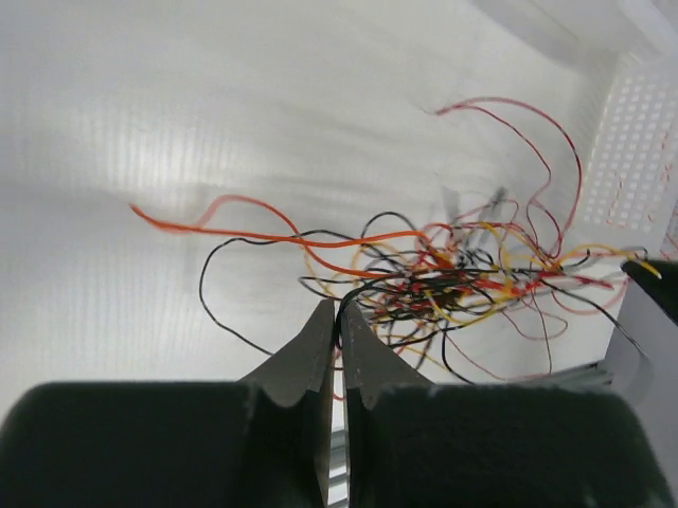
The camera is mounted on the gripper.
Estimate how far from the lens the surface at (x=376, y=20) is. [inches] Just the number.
10.7

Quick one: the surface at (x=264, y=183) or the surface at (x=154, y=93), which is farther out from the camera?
surface at (x=264, y=183)

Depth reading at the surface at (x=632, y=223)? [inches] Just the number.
22.6

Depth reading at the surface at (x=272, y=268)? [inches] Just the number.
10.8

